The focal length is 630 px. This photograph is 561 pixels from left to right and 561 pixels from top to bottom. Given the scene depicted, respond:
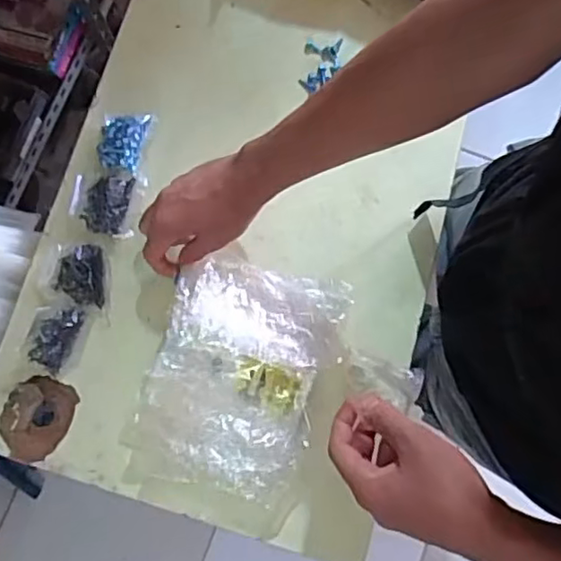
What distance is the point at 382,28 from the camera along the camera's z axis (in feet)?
2.275

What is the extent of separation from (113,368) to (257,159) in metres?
0.268

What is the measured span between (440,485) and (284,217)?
1.000ft

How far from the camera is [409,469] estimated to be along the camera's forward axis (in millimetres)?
466

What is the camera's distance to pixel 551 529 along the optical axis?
0.432m

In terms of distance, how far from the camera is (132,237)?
642 millimetres

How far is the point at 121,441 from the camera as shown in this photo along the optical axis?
2.060ft

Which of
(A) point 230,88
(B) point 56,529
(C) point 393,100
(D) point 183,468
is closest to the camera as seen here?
(C) point 393,100

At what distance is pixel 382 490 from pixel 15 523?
1104 mm

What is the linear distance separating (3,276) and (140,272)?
0.449ft

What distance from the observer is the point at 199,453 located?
0.592 meters

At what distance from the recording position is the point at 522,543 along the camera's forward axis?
42.4 cm

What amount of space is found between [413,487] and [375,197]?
30.5cm

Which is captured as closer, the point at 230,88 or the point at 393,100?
the point at 393,100

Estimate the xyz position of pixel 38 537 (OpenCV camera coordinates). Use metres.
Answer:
(-0.495, 0.508, 1.326)

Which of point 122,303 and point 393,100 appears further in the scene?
point 122,303

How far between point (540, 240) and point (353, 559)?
0.373 meters

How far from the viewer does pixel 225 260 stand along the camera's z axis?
62.1 cm

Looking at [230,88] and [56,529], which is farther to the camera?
[56,529]

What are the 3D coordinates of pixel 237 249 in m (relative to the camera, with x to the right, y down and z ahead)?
(-0.044, -0.035, 0.629)

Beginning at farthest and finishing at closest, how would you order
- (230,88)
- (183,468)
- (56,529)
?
1. (56,529)
2. (230,88)
3. (183,468)

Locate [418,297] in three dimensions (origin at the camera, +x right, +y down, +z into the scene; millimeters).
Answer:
(137, 13, 644)

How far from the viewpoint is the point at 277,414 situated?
0.616m
